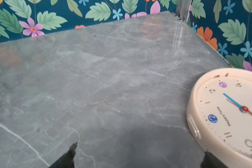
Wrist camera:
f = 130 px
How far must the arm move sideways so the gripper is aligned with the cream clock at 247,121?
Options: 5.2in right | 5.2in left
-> 5.2in right
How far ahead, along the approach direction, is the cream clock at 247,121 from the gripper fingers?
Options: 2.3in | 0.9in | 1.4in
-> 2.3in
